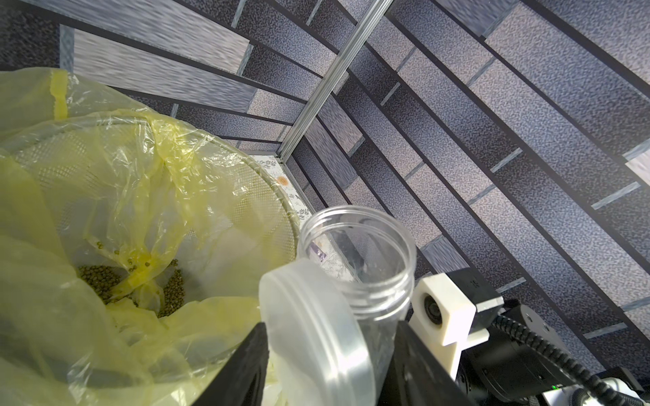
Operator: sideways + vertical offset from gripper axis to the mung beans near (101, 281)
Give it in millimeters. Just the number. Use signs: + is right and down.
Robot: [-275, 118]
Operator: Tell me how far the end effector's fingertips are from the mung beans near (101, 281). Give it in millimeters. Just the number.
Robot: 332
